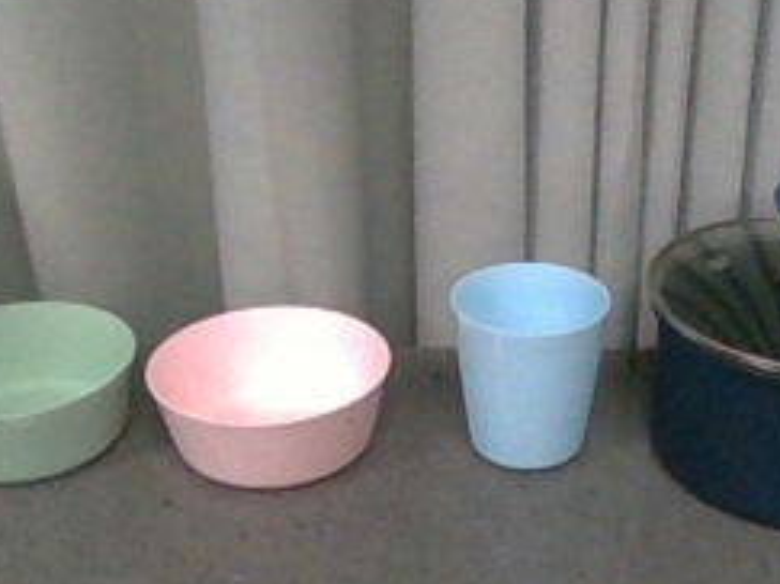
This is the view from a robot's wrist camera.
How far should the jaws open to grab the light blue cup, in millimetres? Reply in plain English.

About 62 mm.

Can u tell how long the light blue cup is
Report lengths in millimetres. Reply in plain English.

around 103 mm

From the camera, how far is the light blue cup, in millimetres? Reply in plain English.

Estimated at 591 mm.

